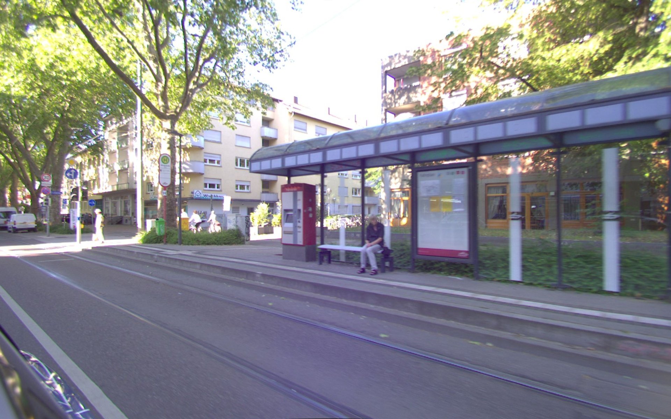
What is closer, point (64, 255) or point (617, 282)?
point (617, 282)

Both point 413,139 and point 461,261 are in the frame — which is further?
point 461,261

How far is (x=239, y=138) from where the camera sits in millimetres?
42673

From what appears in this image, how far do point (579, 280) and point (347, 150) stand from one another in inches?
176

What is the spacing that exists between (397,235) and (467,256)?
10.4 m

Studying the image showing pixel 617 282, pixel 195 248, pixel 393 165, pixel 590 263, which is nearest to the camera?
pixel 617 282

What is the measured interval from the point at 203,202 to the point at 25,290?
31.6m

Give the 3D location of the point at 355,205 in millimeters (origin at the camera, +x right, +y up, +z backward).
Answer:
(4030, 431, -55353)

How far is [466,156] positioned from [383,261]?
2542 mm

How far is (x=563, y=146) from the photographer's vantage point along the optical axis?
5559mm

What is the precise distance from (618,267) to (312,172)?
6225 mm

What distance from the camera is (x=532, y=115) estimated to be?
4618 millimetres

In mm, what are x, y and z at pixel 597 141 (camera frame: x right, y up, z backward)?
(4024, 982, -5261)

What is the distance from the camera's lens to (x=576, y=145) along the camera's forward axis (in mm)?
5422

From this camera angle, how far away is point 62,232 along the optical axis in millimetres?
29651

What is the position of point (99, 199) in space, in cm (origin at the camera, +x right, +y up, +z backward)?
(-3770, 142, -5704)

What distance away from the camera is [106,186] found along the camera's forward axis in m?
55.7

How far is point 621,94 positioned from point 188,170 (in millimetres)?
37372

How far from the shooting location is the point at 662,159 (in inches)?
580

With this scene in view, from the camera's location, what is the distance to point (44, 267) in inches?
437

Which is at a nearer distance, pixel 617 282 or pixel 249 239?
pixel 617 282

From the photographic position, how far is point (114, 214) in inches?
2109

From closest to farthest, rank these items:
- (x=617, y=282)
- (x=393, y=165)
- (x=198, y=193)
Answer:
(x=617, y=282) < (x=393, y=165) < (x=198, y=193)
